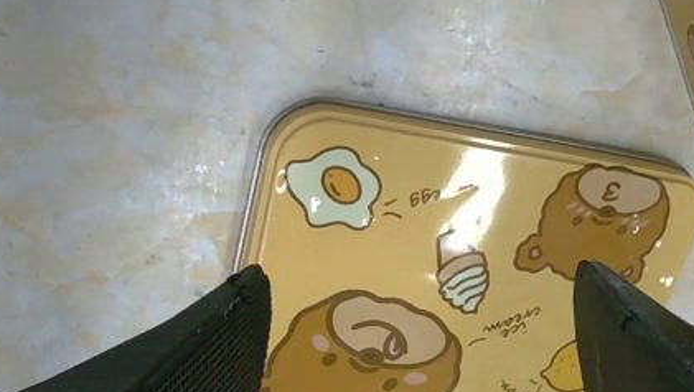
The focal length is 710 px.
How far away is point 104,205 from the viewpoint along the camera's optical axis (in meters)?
0.245

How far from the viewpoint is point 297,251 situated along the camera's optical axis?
0.827 feet

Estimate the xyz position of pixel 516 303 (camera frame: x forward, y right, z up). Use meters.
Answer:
(0.282, 0.069, -0.043)

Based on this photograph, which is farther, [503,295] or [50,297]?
[503,295]

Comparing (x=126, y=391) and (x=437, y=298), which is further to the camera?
(x=437, y=298)

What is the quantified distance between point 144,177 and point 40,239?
3.9 cm

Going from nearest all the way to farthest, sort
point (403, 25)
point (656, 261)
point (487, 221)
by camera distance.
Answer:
point (403, 25), point (487, 221), point (656, 261)

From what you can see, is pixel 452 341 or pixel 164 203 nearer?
pixel 164 203

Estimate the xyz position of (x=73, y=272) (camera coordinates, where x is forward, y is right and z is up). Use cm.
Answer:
(25.2, -9.2, -2.6)

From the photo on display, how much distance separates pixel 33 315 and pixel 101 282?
0.025 metres

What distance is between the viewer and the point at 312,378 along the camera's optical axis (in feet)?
0.901

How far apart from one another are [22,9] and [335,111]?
97 millimetres

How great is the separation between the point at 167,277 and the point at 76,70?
7.8 centimetres

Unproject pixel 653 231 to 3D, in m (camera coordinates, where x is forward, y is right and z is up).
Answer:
(0.280, 0.126, -0.015)

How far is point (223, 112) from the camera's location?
0.790ft

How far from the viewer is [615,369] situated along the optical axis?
11.6 cm

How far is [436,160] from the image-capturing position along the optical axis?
0.817ft

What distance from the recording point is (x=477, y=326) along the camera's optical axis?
28.2 cm

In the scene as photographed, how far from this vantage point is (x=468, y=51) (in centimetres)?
25.0

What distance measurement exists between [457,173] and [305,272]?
6.4cm

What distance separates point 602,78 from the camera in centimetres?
26.5

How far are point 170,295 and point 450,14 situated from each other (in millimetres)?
141

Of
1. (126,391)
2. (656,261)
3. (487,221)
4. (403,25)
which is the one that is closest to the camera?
(126,391)
